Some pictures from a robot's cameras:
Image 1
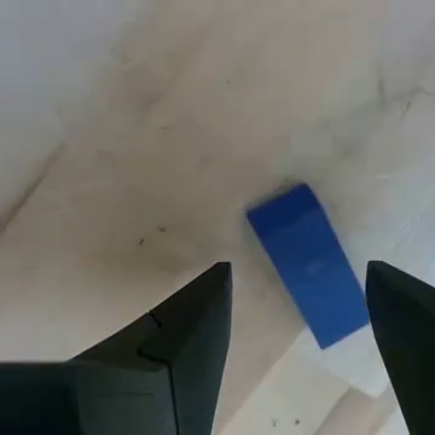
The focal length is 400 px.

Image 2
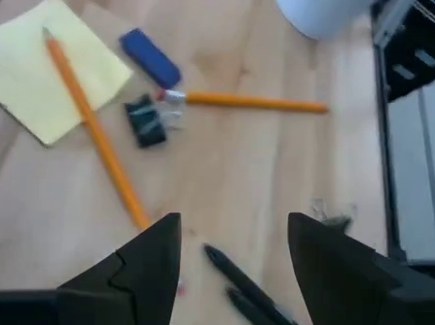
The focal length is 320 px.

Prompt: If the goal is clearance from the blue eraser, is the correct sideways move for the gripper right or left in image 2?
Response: Right

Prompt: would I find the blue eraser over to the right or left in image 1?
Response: Right

